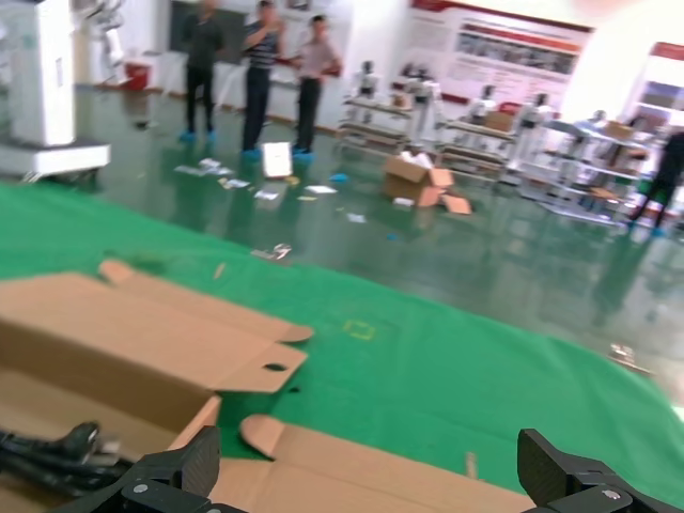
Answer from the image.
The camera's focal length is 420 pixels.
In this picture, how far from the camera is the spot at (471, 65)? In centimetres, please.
508.4 cm
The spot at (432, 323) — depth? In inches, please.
25.3 in
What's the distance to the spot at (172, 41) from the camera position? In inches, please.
222.0 in
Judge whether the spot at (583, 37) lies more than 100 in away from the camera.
Yes
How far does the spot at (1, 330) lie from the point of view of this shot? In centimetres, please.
37.9 cm
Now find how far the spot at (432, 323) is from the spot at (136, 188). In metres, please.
3.049 m
